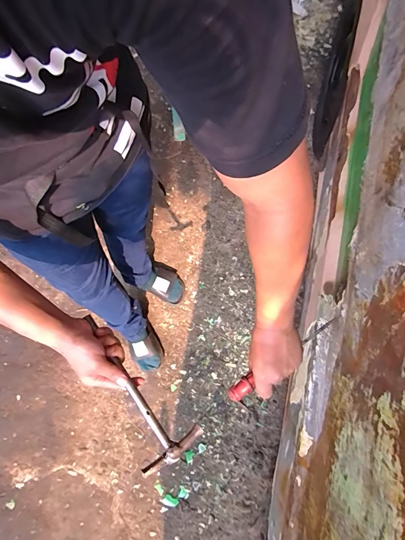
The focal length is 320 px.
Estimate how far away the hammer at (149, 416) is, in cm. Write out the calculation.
Edges: (89, 315), (149, 474)
Physical span parallel to the image plane ≈ 26.1 cm
Span in pixels = √((149 − 89)² + (474 − 315)²) = 170 px
Depth = focal length × physical span / span in pixels = 320 × 26.1 / 170 = 49.1 cm
